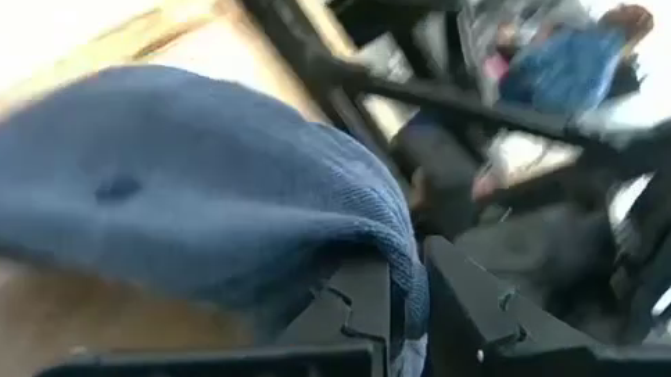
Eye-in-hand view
which one closer to camera, the point at (584, 196) or the point at (369, 81)?
point at (584, 196)
Checking: how far is the point at (42, 282) from my camera right now? Answer in centimetres.
18.3
What is the true 3D distance from the point at (616, 275) to the point at (584, 196)? Answer in centimetres.
5.5
